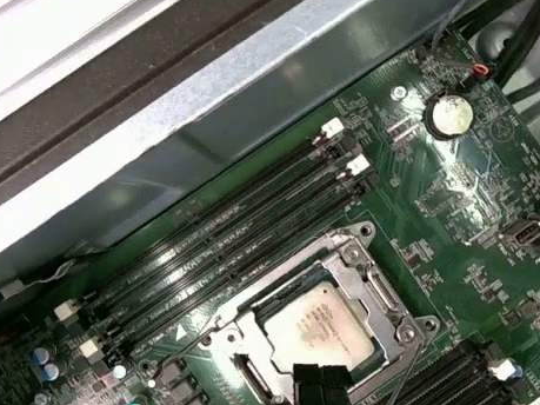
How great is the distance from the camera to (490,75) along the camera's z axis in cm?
21.2

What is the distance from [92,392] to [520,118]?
0.825ft

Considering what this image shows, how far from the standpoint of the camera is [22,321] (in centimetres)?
23.2

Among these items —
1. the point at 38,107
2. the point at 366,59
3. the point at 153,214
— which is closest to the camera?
the point at 38,107

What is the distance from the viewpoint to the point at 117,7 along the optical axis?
0.26 meters

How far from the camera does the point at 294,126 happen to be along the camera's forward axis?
0.22m

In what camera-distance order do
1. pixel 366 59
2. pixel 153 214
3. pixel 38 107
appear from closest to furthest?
pixel 38 107 → pixel 366 59 → pixel 153 214

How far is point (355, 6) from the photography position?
81 millimetres

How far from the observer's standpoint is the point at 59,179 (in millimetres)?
81

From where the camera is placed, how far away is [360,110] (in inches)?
8.98

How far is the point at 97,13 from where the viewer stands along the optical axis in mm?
259

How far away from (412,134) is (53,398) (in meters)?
0.22

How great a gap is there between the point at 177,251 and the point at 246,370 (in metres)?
0.07

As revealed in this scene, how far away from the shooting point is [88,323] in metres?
0.22

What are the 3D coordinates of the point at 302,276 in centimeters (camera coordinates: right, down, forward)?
(1.6, 3.5, 22.3)

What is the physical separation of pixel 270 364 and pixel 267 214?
71 millimetres

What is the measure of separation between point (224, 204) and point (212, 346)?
69 mm

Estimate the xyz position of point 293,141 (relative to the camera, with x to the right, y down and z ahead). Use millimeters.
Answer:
(12, -30, 227)

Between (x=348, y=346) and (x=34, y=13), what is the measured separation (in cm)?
24.5

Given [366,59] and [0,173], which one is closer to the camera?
[0,173]

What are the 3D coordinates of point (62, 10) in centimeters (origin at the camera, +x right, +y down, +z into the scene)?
(-11.6, -10.8, 25.9)

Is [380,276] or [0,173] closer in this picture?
[0,173]

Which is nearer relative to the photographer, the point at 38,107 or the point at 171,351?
the point at 38,107
